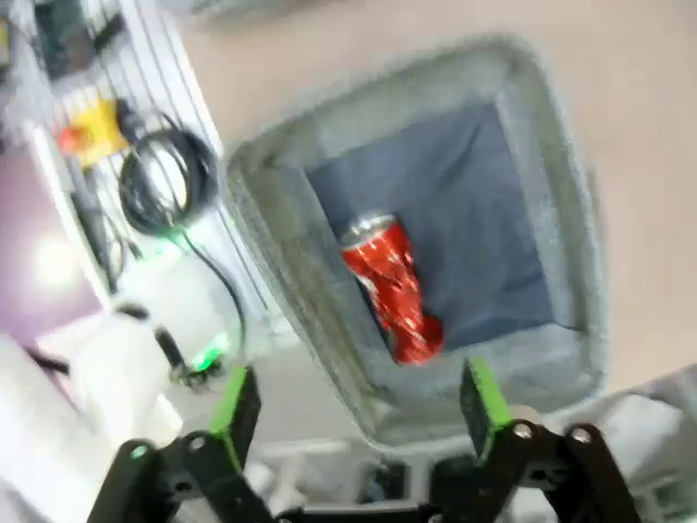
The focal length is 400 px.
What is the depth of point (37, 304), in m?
0.54
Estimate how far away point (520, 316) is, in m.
0.33
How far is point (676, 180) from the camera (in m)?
0.26
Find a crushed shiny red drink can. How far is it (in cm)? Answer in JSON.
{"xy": [376, 245], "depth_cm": 28.5}
